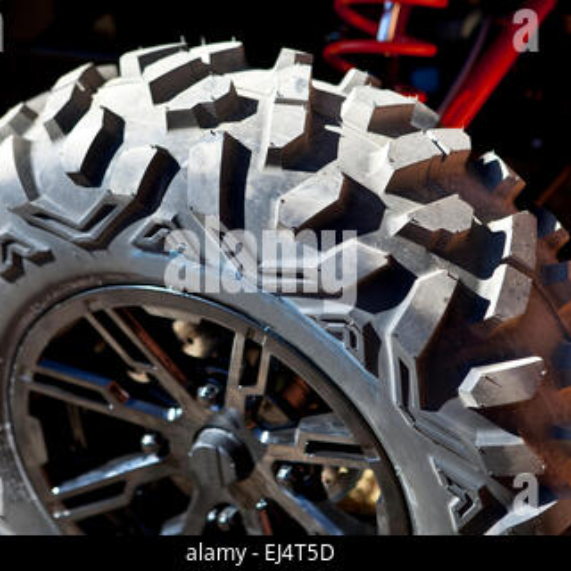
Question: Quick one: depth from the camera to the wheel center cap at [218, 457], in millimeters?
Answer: 1041 mm.

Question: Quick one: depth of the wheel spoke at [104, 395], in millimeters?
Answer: 1082 mm.

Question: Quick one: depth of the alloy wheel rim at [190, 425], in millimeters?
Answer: 1063 mm.

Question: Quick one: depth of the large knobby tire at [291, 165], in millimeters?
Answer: 942 mm.

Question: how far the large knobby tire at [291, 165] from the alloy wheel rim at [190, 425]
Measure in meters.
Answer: 0.270 m.

